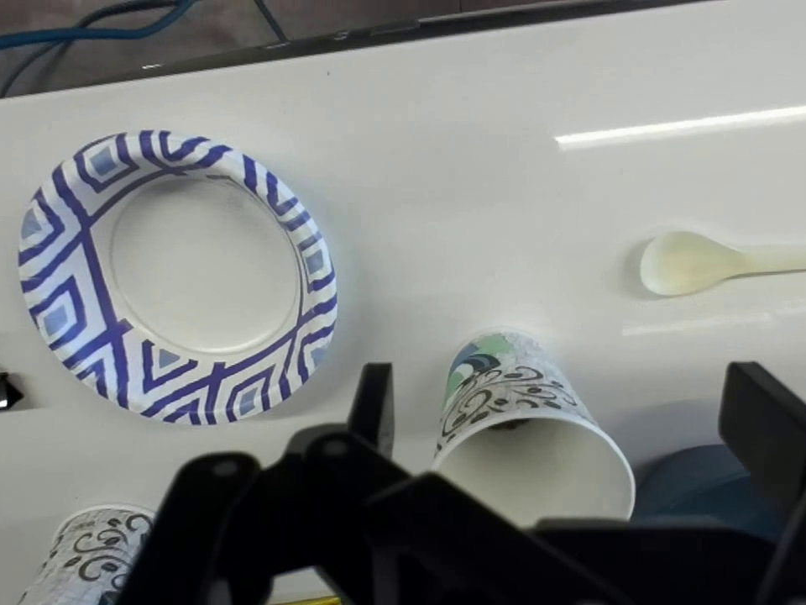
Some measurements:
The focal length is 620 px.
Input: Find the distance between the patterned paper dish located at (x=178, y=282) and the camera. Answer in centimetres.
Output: About 33.0 centimeters
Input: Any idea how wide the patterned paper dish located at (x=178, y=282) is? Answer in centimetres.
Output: About 14.9 centimeters
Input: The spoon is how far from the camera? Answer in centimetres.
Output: About 32.9 centimeters
